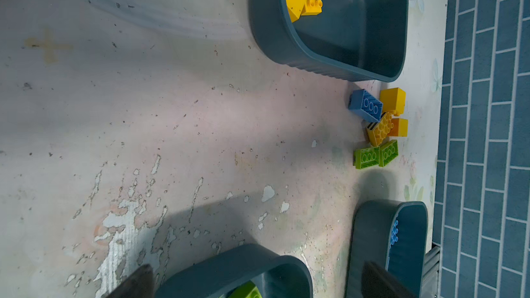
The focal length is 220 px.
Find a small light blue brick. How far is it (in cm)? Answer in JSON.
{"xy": [365, 105], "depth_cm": 35.4}
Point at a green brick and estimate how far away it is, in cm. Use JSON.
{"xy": [367, 155], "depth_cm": 38.5}
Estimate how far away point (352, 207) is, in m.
0.389
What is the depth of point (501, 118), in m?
0.598
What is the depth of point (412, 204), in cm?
38.1
